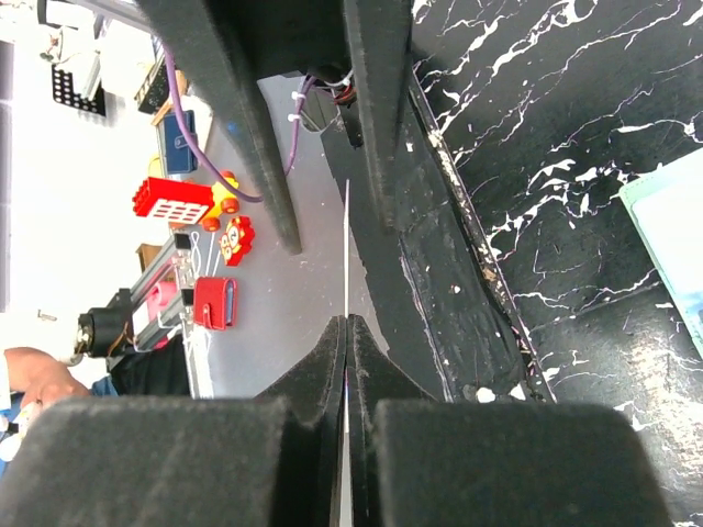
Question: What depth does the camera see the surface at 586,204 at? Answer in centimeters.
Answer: About 30.1cm

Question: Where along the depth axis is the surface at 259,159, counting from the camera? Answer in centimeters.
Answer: About 13.7cm

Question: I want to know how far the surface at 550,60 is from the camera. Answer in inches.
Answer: About 12.7in

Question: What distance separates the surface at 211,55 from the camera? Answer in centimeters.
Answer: About 12.1cm

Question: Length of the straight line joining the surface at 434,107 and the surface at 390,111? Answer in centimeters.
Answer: About 29.4cm

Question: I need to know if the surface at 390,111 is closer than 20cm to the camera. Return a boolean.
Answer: True

